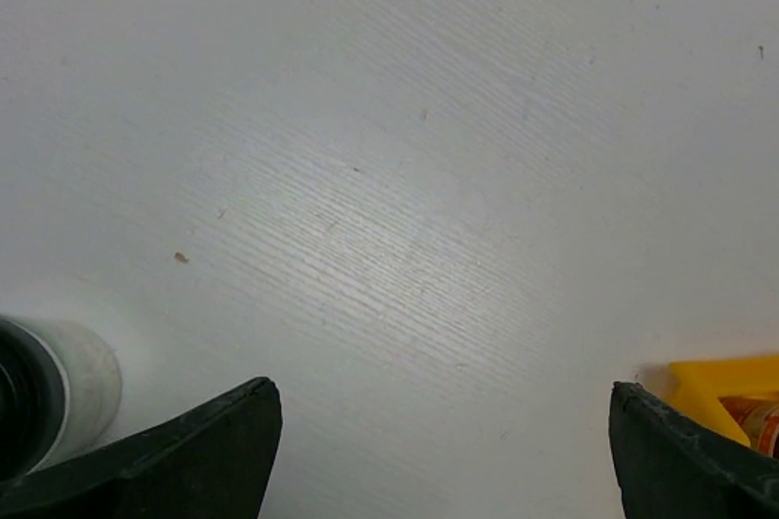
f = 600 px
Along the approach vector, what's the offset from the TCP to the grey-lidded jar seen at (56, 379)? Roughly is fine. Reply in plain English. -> Ignoring sideways offset, the grey-lidded jar seen at (56, 379) is ahead of the fingertips along the tool axis by 3 cm.
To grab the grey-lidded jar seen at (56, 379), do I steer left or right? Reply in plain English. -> Horizontally, the grey-lidded jar seen at (56, 379) is offset from the gripper to the left.
